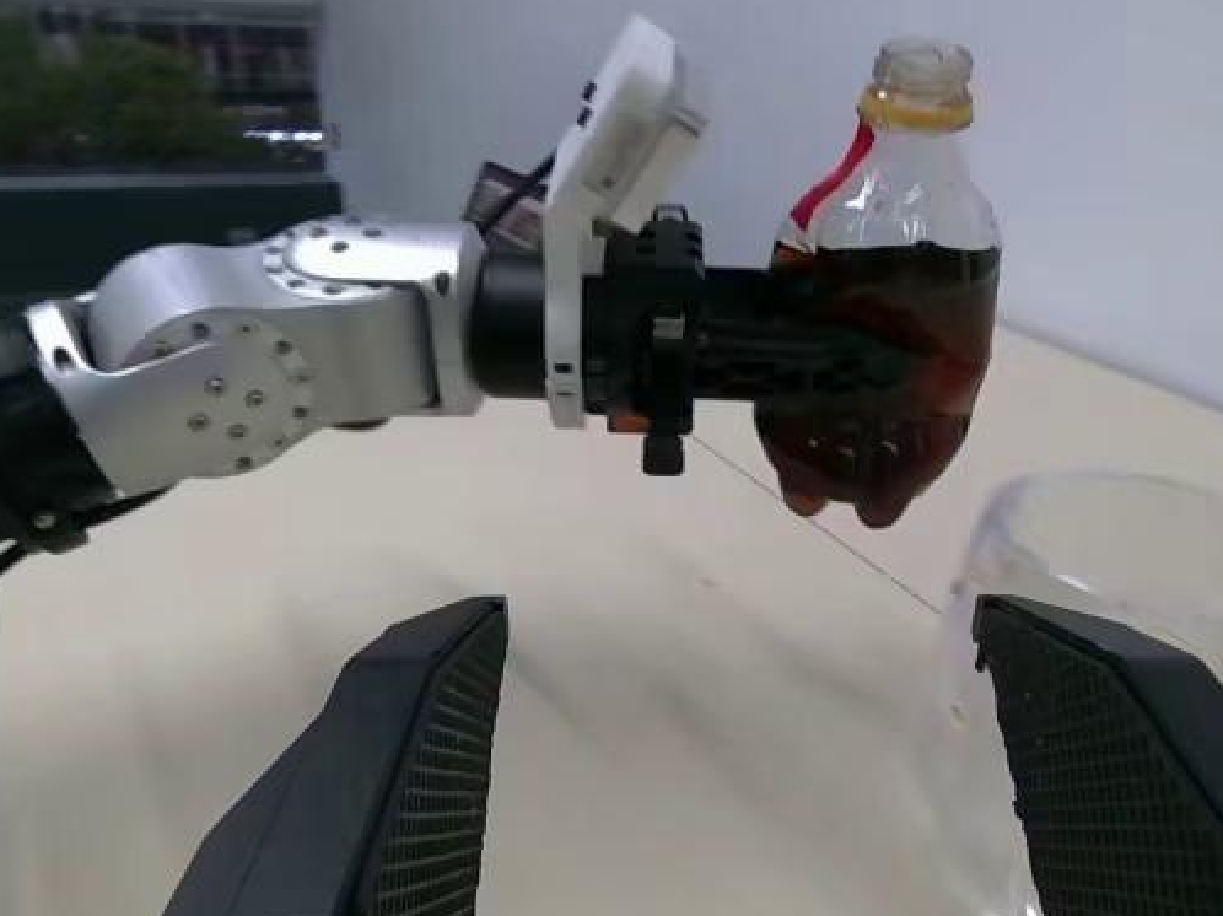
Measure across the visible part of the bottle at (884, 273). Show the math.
Actual span ≈ 14.4 cm
Edge pixels: (860, 517), (907, 41)
Apparent span = √((907 − 860)² + (517 − 41)²) = 478 px
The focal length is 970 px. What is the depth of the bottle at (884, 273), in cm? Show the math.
Distance from the camera = focal length × actual span ÷ apparent span = 970 × 14.4 ÷ 478 = 29.2 cm
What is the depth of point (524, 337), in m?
0.284
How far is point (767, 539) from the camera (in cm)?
48.5
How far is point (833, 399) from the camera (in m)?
0.292
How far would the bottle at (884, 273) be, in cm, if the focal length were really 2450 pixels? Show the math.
Distance from the camera = focal length × actual span ÷ apparent span = 2450 × 14.4 ÷ 478 = 73.8 cm
